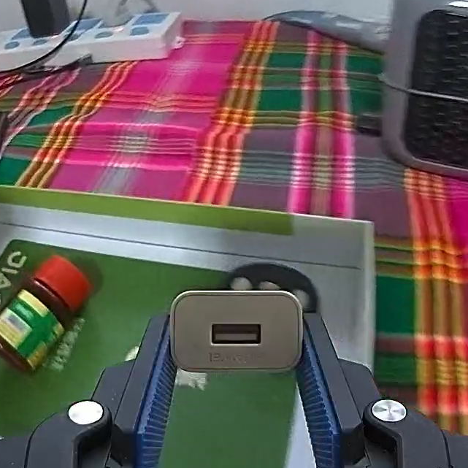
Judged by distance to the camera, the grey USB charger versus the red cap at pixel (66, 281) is closer.
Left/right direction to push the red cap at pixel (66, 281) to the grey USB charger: right.
